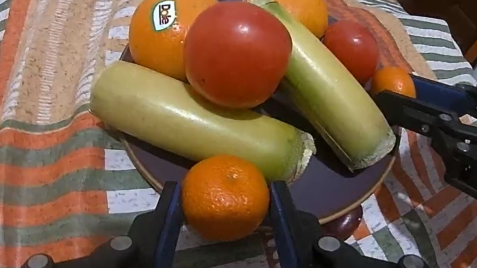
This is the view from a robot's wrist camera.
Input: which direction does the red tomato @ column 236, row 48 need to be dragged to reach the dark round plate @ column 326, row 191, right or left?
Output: right
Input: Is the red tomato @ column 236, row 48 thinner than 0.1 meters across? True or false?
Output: true
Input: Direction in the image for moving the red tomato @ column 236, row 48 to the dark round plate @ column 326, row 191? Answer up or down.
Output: down
